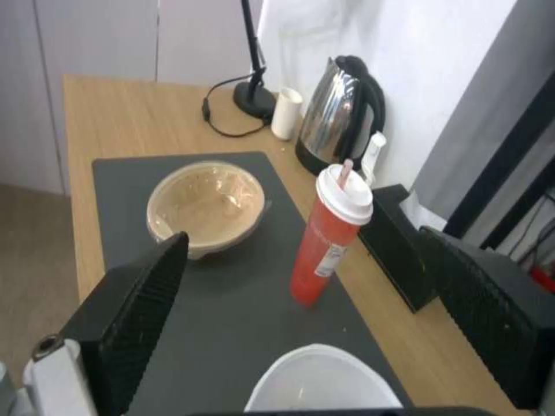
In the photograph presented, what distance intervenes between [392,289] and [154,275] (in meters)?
0.605

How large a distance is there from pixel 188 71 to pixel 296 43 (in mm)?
494

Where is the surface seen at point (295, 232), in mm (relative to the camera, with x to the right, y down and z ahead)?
(36, 39, 617)

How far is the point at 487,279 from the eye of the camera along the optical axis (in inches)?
3.38

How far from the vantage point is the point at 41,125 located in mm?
1236

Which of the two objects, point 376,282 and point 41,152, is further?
point 41,152

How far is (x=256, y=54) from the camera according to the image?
2.847 feet

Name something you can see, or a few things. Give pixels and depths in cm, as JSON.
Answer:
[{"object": "beige bowl", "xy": [206, 205], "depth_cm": 53.1}, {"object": "red cup", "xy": [329, 237], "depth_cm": 41.4}]

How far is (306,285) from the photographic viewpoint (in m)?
0.479

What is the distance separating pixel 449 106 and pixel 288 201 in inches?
15.31

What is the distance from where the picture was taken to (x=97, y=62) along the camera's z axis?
1153mm

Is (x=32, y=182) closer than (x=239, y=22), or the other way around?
(x=239, y=22)

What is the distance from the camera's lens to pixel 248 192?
0.550 metres

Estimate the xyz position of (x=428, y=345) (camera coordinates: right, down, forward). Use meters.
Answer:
(0.293, 0.202, 0.547)

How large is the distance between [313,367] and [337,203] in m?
0.166

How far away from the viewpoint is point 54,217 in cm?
136.2

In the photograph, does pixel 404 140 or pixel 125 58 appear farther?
pixel 125 58

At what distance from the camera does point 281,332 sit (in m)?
0.458
